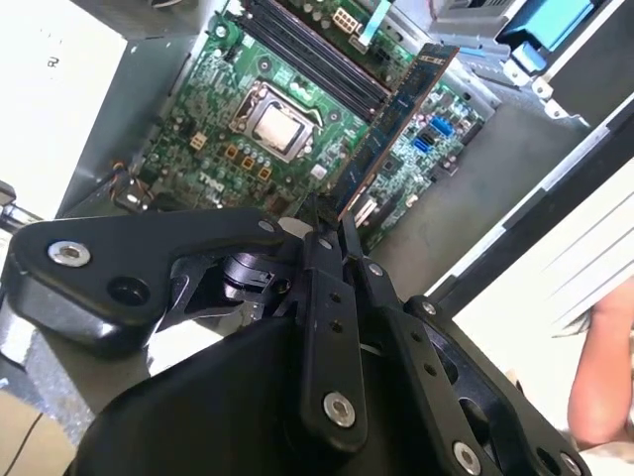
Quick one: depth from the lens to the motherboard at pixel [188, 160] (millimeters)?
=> 378 mm
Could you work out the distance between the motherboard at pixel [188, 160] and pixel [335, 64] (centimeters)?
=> 16.4 cm
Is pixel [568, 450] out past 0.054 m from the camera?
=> yes
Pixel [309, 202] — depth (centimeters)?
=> 15.6 cm
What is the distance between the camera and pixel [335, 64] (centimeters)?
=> 33.2 cm
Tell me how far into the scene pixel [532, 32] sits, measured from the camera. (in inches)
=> 8.0 in
